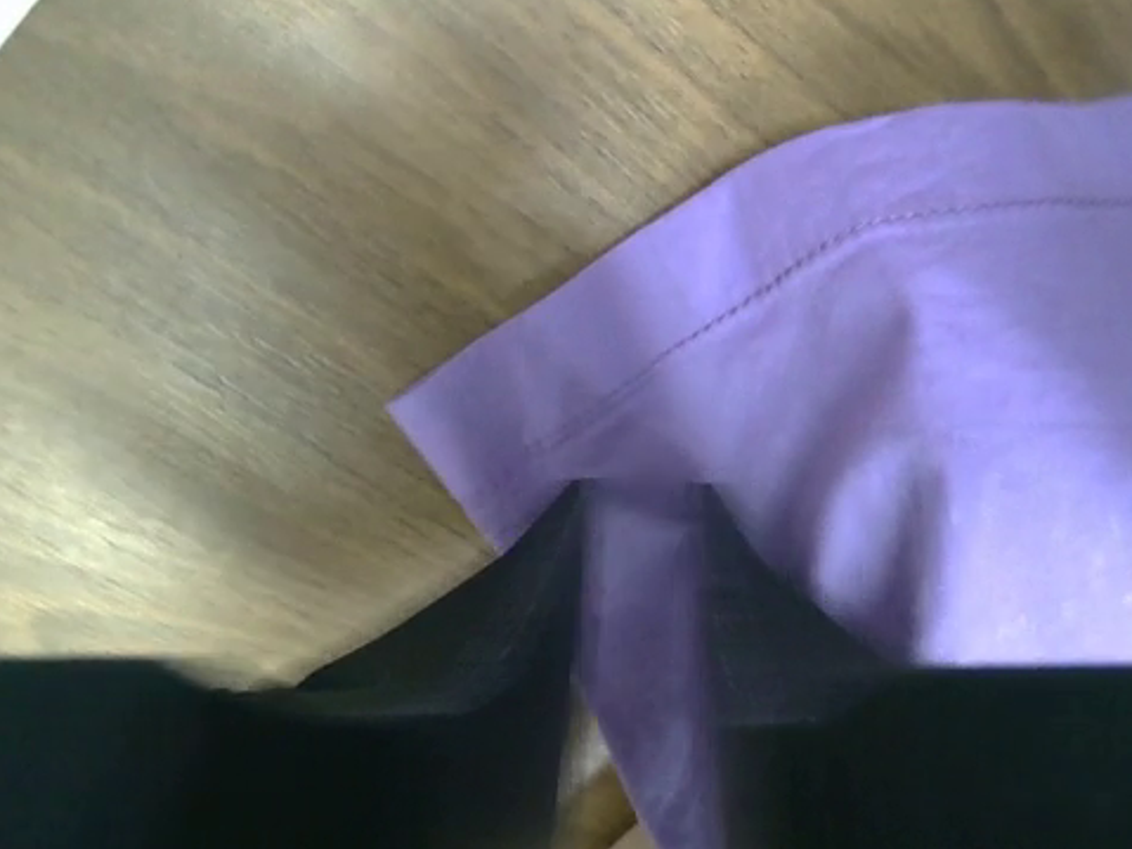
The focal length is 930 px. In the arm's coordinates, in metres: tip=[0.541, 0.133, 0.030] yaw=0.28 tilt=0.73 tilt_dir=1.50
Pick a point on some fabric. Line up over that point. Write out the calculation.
Fabric: at (1043, 381)
Where the gripper would land: (634, 497)
Offset right in the image: about 0.070 m
Offset up in the image: about 0.017 m
Image right, in the arm's axes = (cos(yaw), sin(yaw)) = (cos(0.28), sin(0.28)) = (0.961, 0.276)
Image up, in the arm's axes = (-sin(yaw), cos(yaw)) = (-0.276, 0.961)
Move = offset right * image right + offset up * image up = 0.070 * (0.961, 0.276) + 0.017 * (-0.276, 0.961) = (0.063, 0.036) m
New position = tip + move = (0.541, 0.133) + (0.063, 0.036) = (0.604, 0.169) m
Distance to move = sqrt(0.063^2 + 0.036^2) = 0.073 m
Lined up before the move (within 0.02 m)? 0.073 >= 0.02, so no
